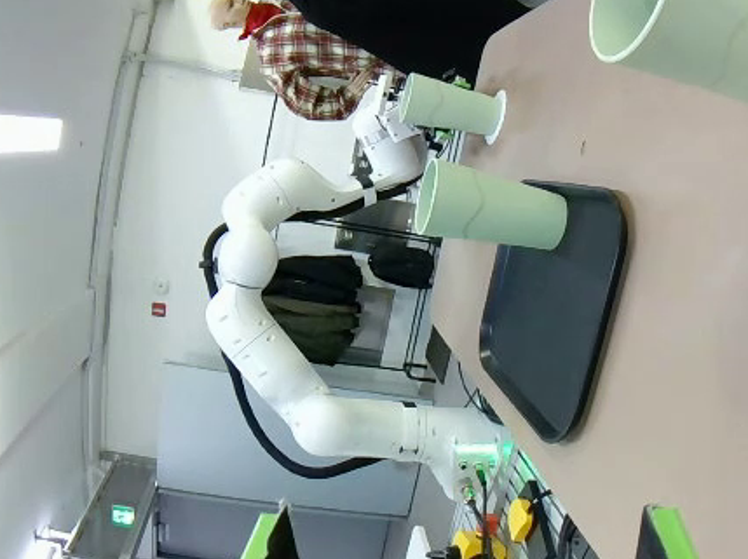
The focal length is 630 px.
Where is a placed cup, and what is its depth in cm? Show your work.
Pixel: (466, 202)
Edges: (487, 241), (496, 177)
Span in pixels = √((496 − 487)² + (241 − 177)²) = 65 px
Real span ≈ 7.1 cm
Depth = focal length × real span / span in pixels = 630 × 7.1 / 65 = 68.8 cm
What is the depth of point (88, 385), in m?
4.145
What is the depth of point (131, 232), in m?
4.129
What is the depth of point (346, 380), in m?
4.587
